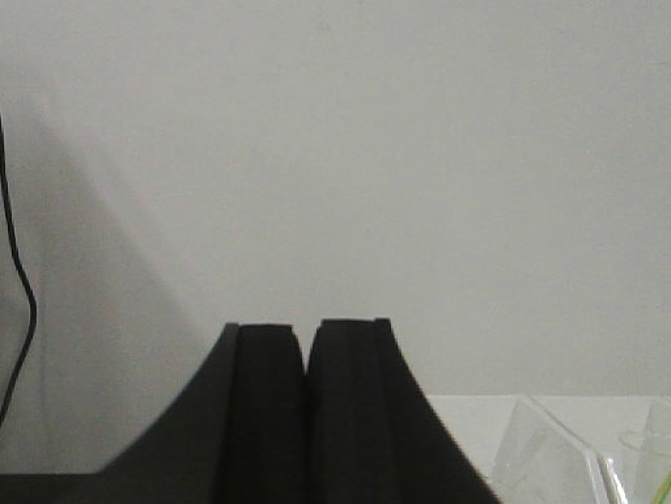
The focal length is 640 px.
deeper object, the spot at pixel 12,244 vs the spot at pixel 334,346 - The spot at pixel 12,244
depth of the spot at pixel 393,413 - 8.8 centimeters
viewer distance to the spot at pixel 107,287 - 82.7 centimeters
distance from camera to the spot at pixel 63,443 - 83.6 centimeters
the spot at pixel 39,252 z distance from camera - 81.9 centimeters
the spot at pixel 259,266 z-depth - 83.8 centimeters
